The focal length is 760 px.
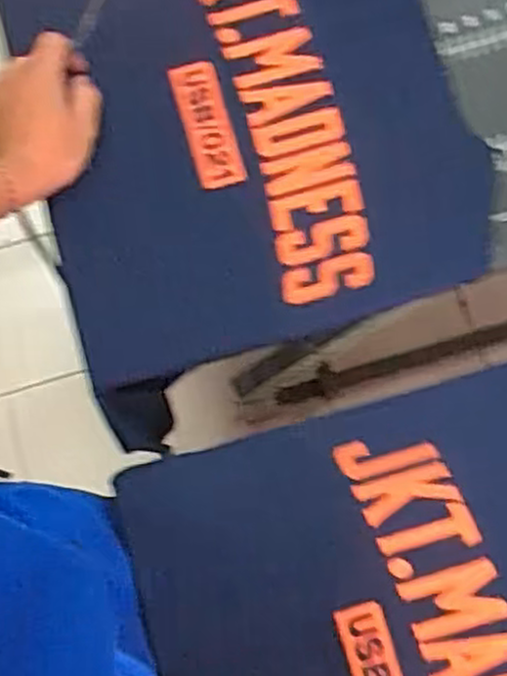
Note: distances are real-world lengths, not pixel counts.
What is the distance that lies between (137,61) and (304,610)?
50.5 centimetres

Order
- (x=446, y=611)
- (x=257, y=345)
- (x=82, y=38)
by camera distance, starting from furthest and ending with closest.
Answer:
(x=82, y=38) → (x=257, y=345) → (x=446, y=611)

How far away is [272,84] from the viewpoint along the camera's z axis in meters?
0.696

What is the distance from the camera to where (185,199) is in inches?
26.25

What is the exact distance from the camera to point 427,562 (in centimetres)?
55.4

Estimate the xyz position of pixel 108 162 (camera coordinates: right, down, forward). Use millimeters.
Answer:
(-125, -150, 683)

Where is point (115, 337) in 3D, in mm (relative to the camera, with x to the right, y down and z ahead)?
(-113, 1, 630)

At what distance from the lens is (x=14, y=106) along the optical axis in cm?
65.1

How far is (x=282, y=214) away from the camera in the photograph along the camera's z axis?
0.661 meters

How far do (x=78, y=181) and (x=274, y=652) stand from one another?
423 mm

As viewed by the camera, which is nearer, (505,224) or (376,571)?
(376,571)

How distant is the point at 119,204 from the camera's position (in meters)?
0.661

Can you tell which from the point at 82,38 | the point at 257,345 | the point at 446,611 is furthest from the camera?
the point at 82,38

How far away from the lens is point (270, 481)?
0.586 m

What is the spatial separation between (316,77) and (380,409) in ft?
0.996

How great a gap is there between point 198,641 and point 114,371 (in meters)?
0.228

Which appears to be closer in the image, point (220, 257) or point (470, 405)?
point (470, 405)

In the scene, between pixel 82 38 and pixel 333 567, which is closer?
pixel 333 567

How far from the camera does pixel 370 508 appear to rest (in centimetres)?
56.9

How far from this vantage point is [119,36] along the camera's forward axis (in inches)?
28.72

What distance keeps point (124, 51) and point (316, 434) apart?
1.305 feet

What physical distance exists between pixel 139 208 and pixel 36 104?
11.4 cm

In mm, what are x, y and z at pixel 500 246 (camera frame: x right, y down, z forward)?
(205, -74, 634)
